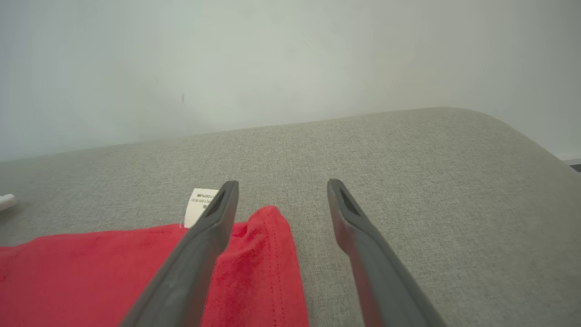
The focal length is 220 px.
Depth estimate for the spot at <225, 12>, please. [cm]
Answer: 32.9 cm
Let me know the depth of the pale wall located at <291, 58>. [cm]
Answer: 37.6 cm
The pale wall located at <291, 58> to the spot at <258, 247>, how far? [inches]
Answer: 13.5 in
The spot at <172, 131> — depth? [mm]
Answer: 451 mm
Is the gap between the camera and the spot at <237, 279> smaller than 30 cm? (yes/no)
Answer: Yes
